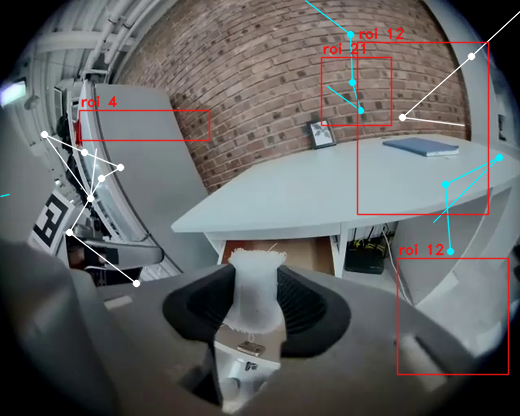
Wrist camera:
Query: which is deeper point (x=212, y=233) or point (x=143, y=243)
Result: Point (x=143, y=243).
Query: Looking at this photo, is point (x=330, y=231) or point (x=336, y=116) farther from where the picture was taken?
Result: Point (x=336, y=116).
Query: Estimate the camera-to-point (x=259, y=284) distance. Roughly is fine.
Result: 94 mm.
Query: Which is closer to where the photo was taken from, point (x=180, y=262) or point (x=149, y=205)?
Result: Point (x=149, y=205).
